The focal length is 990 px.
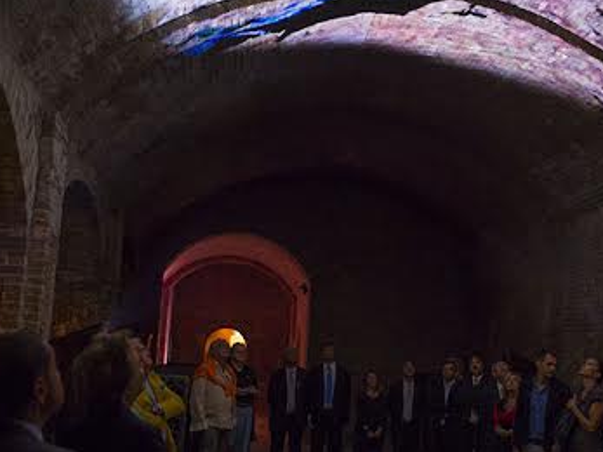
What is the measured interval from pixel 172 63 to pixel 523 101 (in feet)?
15.3

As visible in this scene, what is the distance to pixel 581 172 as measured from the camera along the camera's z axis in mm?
13145

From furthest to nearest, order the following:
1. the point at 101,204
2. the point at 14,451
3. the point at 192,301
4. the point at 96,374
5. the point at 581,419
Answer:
1. the point at 192,301
2. the point at 101,204
3. the point at 581,419
4. the point at 96,374
5. the point at 14,451

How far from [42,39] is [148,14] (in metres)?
1.10

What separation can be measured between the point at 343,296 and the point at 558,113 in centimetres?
798

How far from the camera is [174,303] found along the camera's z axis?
86.8 ft

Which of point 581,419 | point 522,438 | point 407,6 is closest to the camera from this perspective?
point 581,419

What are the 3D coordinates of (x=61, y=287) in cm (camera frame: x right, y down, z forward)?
(-314, 81, 1350)

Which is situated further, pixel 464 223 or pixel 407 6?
pixel 464 223

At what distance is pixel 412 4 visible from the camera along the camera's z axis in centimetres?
1020

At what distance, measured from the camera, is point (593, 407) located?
708 cm

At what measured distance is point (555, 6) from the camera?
378 inches

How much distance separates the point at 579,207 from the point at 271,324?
13684 millimetres

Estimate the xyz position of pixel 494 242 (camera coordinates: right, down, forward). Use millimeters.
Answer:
(3499, 302, 17703)

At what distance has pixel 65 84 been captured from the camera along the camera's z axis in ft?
29.8

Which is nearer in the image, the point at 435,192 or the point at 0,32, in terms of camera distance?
the point at 0,32

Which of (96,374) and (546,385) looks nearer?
(96,374)

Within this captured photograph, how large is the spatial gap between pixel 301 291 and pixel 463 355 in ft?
11.6

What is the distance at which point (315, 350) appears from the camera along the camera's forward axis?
755 inches

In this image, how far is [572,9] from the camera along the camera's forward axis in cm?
955

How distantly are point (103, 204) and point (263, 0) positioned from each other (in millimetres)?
4916

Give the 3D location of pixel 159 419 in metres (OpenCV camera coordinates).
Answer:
(-0.69, 0.94, 4.97)

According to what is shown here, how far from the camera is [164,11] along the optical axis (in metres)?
8.84
